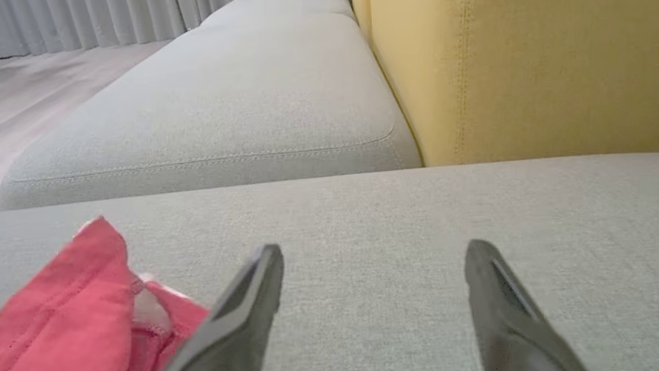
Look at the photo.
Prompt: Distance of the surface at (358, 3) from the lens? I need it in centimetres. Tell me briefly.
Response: Relative to the camera, the surface at (358, 3) sits at a depth of 172.8 centimetres.

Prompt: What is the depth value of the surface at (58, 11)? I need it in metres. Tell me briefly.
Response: In camera coordinates, the surface at (58, 11) has a depth of 3.581 metres.

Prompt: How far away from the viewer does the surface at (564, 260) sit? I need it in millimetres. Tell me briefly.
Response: The surface at (564, 260) is at a depth of 254 millimetres.

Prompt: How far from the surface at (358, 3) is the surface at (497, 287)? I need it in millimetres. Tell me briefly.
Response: The surface at (358, 3) lies at a distance from the surface at (497, 287) of about 1783 millimetres.

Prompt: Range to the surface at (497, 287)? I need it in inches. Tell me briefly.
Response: The surface at (497, 287) appears at a camera distance of 3.4 inches.

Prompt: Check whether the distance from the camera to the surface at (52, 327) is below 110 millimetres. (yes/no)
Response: no

